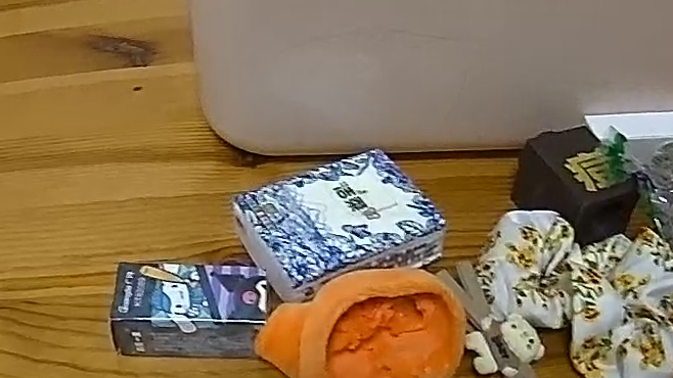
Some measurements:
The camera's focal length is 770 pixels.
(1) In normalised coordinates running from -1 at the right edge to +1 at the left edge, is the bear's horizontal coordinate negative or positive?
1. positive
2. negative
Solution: 2
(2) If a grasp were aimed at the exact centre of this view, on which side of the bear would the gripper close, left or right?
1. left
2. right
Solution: 1
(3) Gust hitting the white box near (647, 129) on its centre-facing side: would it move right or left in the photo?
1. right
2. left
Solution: 1
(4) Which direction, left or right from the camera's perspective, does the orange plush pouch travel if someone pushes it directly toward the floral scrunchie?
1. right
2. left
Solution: 1
